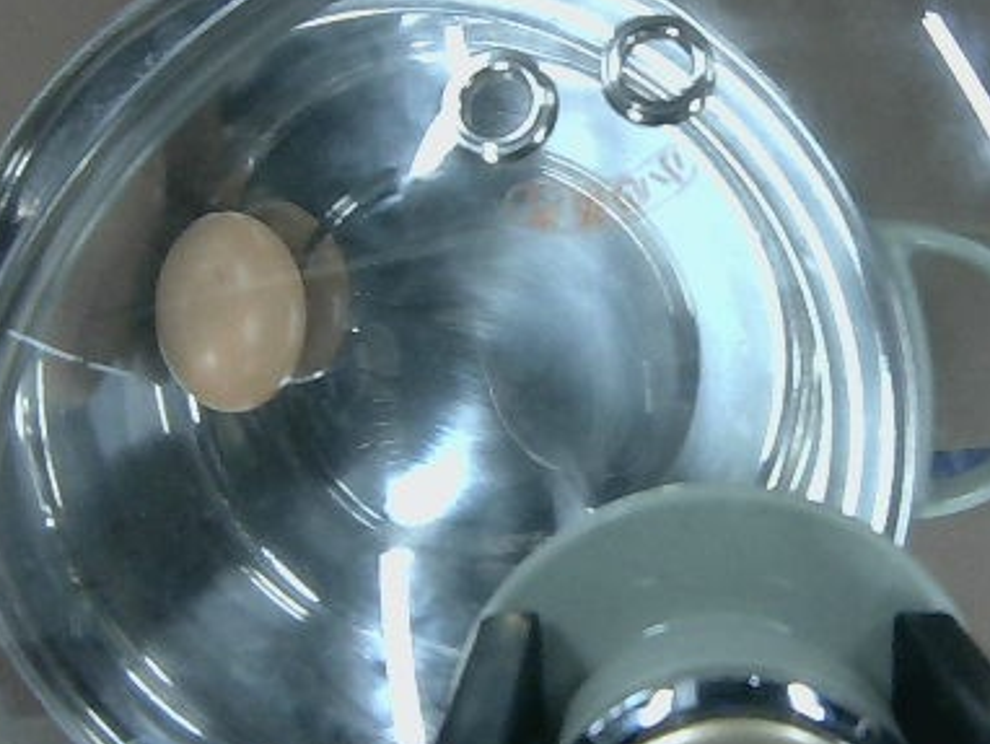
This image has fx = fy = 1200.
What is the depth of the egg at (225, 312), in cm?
23.5
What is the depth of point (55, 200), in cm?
19.8
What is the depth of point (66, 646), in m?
0.215
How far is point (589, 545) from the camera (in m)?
0.156
